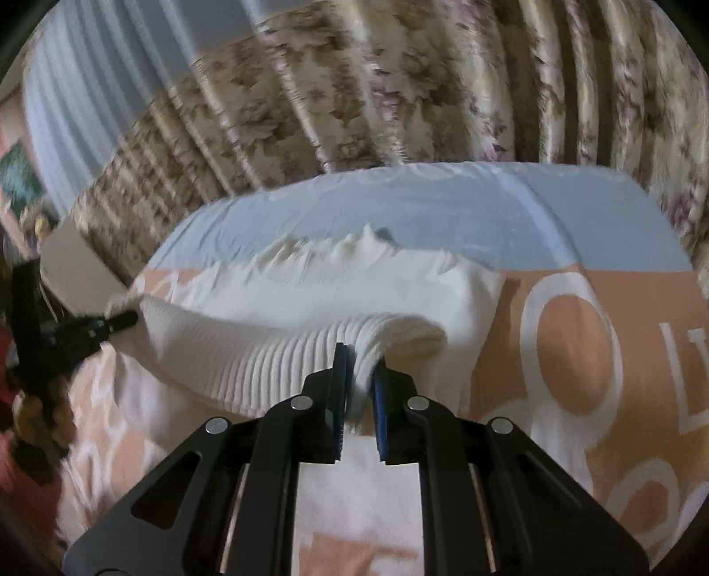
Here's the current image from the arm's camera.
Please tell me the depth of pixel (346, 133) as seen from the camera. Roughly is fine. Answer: 64 cm
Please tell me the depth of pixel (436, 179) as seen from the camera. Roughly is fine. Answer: 38 cm
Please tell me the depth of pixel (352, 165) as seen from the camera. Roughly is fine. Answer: 71 cm
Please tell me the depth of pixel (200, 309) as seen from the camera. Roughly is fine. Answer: 33 cm
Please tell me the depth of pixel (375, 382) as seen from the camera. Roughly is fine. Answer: 9 cm
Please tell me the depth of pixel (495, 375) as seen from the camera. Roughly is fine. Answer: 18 cm
